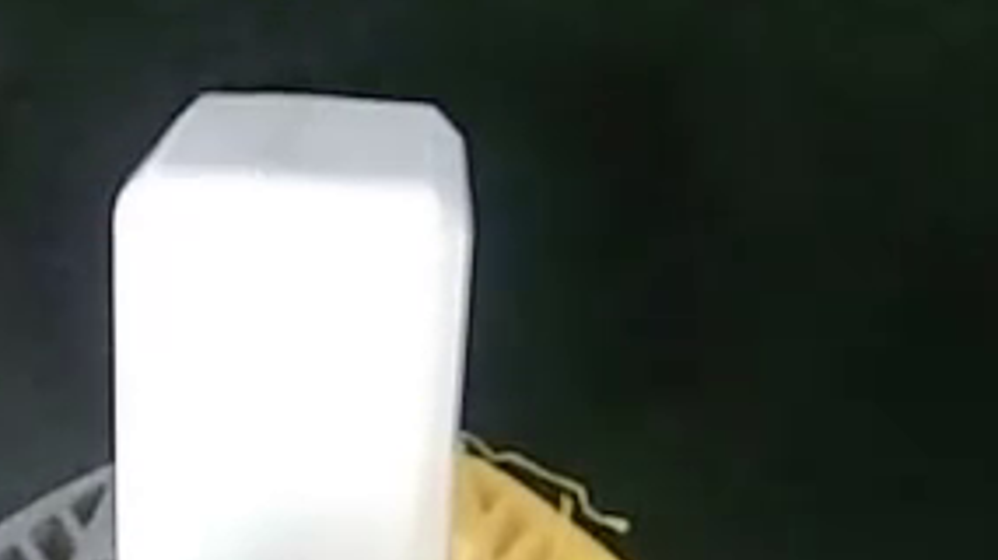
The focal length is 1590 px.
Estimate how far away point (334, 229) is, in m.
0.093
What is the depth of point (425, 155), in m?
0.096
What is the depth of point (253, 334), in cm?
9.6
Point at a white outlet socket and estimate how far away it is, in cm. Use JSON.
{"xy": [285, 432], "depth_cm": 9.8}
